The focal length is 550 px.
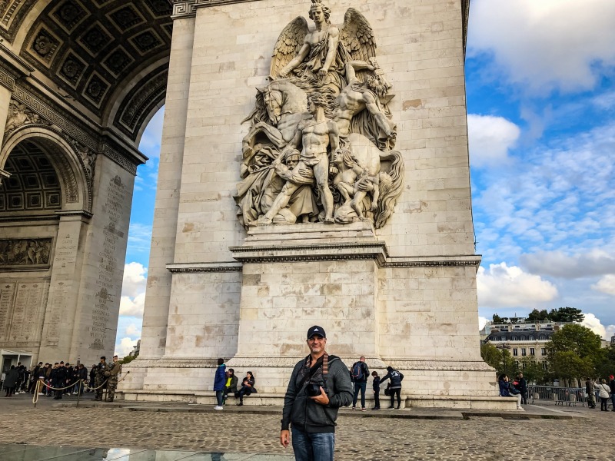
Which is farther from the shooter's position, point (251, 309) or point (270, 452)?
point (251, 309)

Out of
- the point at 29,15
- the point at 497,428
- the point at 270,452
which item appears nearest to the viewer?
the point at 270,452

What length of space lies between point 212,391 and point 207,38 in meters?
12.0

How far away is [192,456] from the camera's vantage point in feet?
22.7

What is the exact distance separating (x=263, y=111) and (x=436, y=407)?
33.7 feet

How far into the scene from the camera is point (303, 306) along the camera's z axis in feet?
48.3

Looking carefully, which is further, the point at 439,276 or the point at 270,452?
the point at 439,276

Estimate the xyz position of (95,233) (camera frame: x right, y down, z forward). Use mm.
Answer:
(-9997, 127, 25859)

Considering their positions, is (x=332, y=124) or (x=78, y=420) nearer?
(x=78, y=420)

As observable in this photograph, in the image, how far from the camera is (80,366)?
20.1 meters

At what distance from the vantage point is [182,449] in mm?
7449

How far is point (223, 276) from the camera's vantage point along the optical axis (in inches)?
649

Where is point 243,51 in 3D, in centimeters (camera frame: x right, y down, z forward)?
(-220, -613, 1878)

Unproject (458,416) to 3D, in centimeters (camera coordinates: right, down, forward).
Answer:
(327, 401, 1184)

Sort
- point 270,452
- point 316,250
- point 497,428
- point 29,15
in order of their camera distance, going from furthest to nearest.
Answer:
point 29,15 > point 316,250 > point 497,428 > point 270,452

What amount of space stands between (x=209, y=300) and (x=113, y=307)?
12548mm

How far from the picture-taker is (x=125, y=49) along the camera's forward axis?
27.1 metres

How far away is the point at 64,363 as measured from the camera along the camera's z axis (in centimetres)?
2348

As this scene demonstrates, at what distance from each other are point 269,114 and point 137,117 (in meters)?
14.9

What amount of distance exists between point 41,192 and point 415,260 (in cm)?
1955

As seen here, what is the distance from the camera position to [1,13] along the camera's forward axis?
21.6 metres

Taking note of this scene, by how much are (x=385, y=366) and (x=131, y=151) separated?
19988mm

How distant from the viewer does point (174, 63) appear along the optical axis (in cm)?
1992
